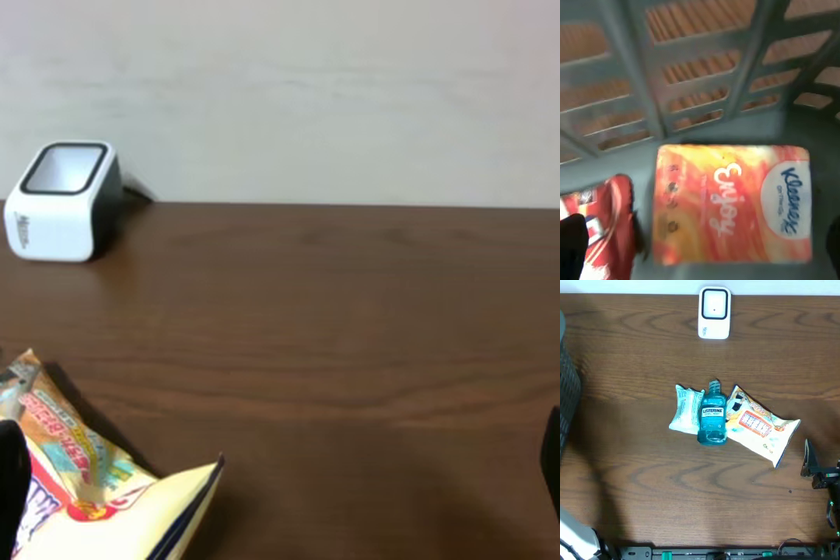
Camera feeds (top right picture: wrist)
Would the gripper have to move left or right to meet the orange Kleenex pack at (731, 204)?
right
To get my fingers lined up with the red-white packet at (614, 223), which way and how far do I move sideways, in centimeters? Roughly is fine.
left by 4
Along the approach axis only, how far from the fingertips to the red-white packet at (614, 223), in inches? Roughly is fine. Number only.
1
